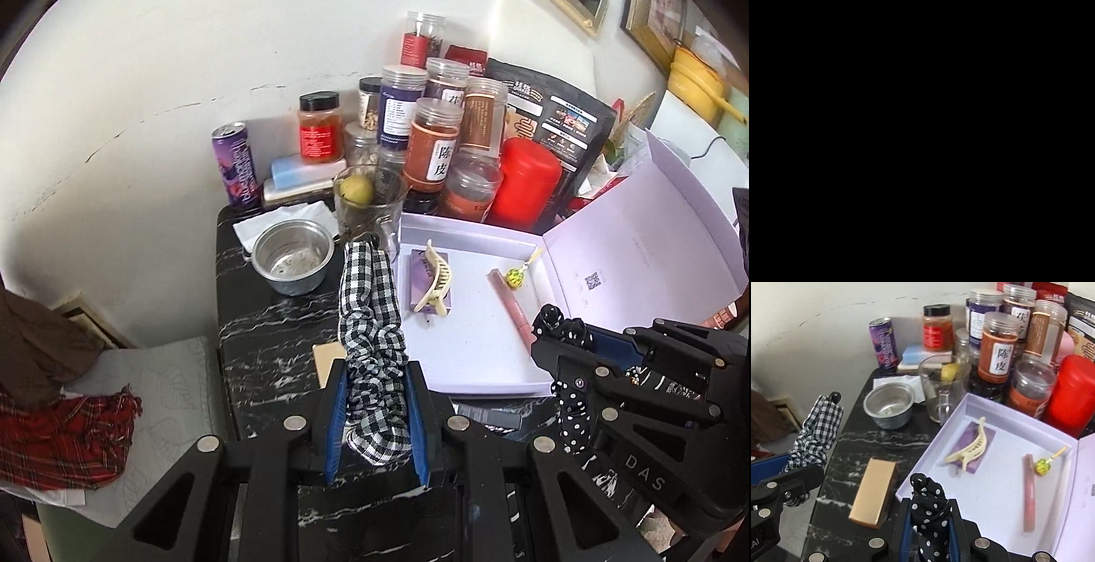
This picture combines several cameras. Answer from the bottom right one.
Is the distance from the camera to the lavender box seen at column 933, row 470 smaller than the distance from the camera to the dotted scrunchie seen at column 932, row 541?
no
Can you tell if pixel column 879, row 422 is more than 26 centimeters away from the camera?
yes
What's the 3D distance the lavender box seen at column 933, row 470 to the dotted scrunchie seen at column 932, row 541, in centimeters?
approximately 22.3 centimeters
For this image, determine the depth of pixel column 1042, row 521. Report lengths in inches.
approximately 9.3 inches
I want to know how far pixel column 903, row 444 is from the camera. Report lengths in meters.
approximately 0.364 meters
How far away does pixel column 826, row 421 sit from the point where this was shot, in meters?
approximately 0.143 meters
